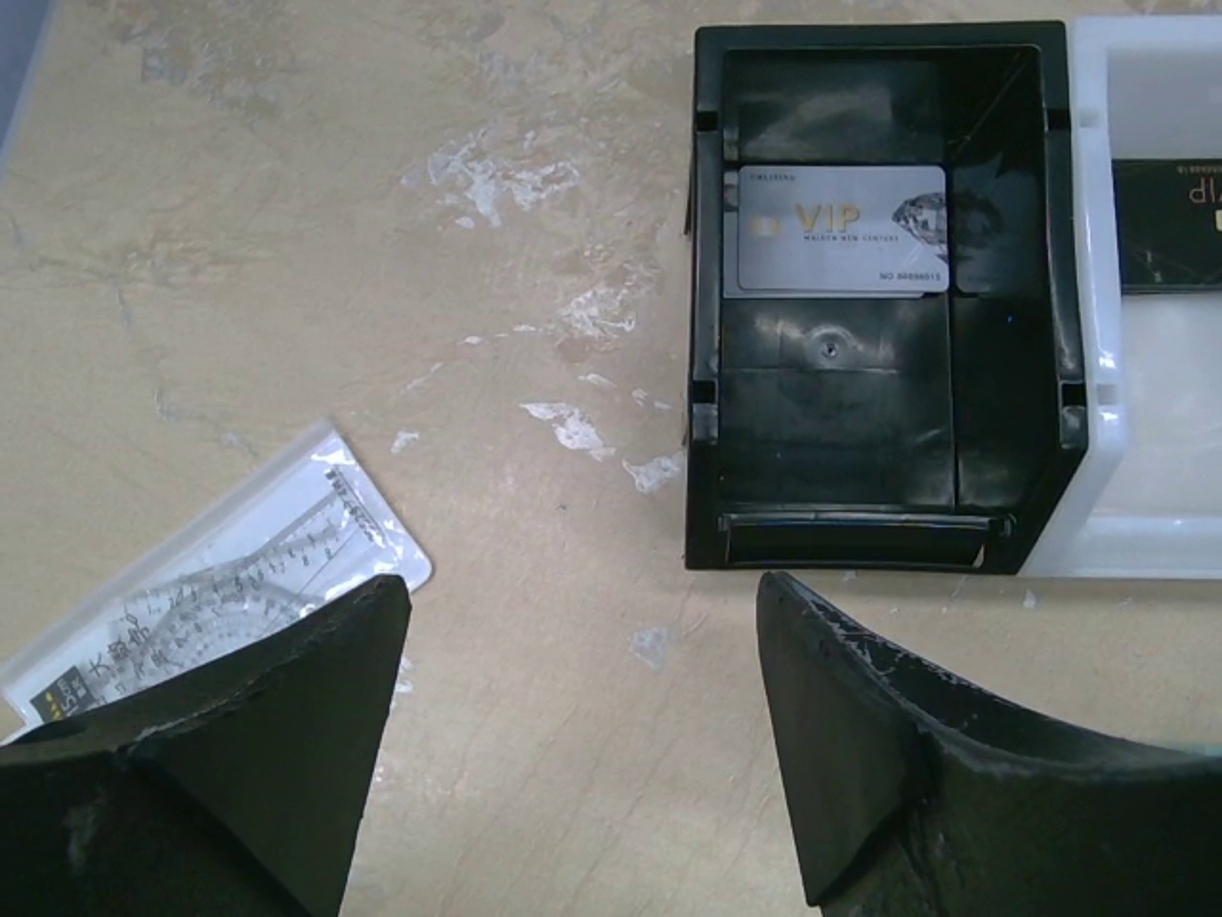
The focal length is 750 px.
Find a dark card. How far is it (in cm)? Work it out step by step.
Position in the image: (1169, 199)
Edge pixels: (1167, 161), (1167, 291)
Size in the image = 291 − 161 = 130 px
Physical size ≈ 5.3 cm
Distance = focal length × physical size ÷ size in the image = 750 × 5.3 ÷ 130 = 30.6 cm
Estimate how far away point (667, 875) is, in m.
0.290
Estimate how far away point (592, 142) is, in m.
0.324
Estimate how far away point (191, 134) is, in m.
0.337
